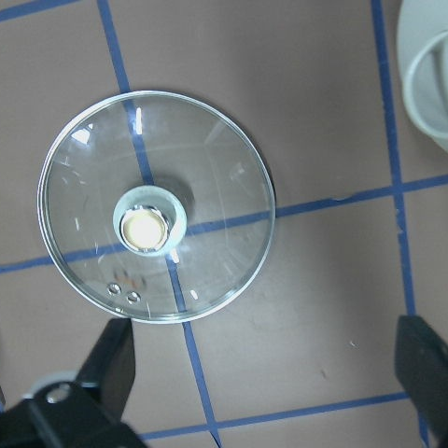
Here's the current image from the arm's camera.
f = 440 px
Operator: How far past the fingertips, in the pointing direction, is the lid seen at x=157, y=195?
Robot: around 0.243 m
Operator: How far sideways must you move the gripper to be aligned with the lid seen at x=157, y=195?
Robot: 0.085 m left
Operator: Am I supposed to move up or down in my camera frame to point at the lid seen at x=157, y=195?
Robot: up
